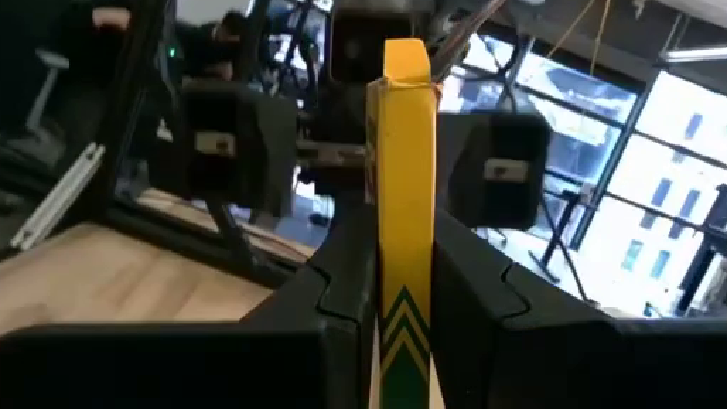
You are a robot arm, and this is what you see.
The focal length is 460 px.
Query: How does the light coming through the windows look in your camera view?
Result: It is very bright, with parts of the windows washed out.
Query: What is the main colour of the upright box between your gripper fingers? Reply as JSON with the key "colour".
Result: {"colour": "yellow"}
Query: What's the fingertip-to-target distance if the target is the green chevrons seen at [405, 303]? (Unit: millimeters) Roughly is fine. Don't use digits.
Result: twenty-seven millimetres
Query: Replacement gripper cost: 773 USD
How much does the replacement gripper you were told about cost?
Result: 773 USD
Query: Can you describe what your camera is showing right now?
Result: A narrow box stands upright between two black gripper fingers, with a wooden surface, dark equipment and large windows in the background.
